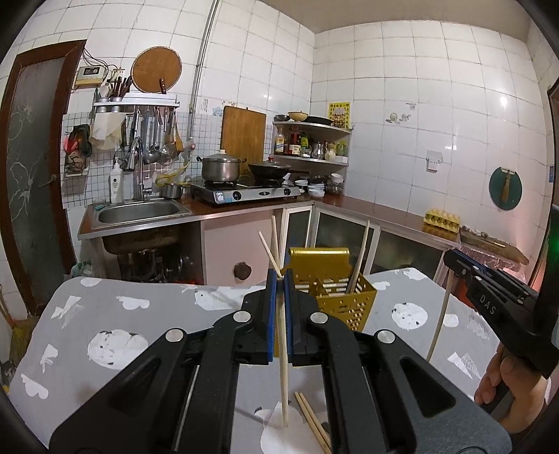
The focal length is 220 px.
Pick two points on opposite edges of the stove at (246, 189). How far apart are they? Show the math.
True size ≈ 76.5 cm
Opposite edges: (190, 191), (299, 189)
Apparent size = √((299 − 190)² + (191 − 189)²) = 109 px
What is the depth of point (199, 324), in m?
0.347
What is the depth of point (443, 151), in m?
1.313
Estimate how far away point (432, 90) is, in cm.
123.4
